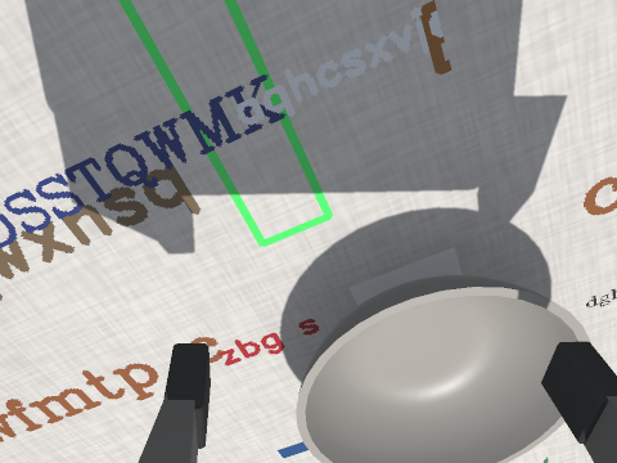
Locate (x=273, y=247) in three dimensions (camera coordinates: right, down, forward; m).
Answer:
(-0.011, 0.005, 0.161)

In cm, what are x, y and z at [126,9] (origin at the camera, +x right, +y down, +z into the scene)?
(-4.3, -5.3, 11.8)

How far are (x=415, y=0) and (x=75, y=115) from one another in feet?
0.30

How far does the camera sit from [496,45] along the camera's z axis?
13.6cm

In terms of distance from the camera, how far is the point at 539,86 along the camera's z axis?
0.473 feet

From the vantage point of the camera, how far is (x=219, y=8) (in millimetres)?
121

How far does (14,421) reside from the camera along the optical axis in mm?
189

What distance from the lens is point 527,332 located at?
0.18m

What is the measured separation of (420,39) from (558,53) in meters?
0.04

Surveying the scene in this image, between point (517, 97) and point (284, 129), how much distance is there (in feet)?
0.21

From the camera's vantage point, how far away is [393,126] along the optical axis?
144mm

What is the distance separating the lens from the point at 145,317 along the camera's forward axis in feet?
0.56

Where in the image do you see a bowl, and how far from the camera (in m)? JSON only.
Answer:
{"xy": [436, 374], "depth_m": 0.198}

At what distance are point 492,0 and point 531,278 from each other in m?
0.10

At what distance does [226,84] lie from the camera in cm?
13.1
